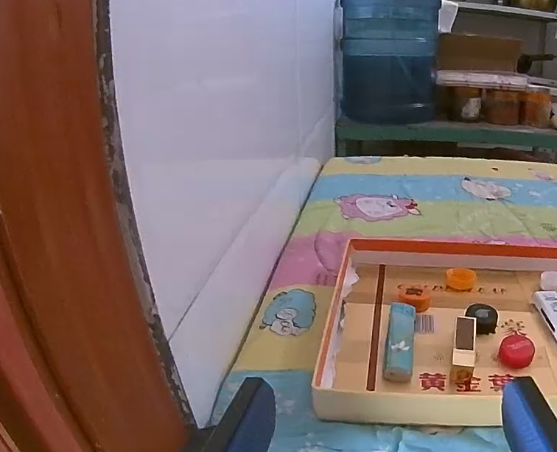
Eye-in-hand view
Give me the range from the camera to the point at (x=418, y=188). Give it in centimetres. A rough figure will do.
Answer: Close to 70 cm.
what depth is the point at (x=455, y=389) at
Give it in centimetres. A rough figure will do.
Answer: I'd say 30 cm.
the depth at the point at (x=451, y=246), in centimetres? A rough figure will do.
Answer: About 45 cm from the camera.
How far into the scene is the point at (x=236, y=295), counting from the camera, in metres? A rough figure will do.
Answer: Somewhere near 0.40 m.
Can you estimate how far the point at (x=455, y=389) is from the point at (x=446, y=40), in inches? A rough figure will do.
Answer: I'd say 43 in.
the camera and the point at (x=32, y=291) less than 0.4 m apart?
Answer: Yes.
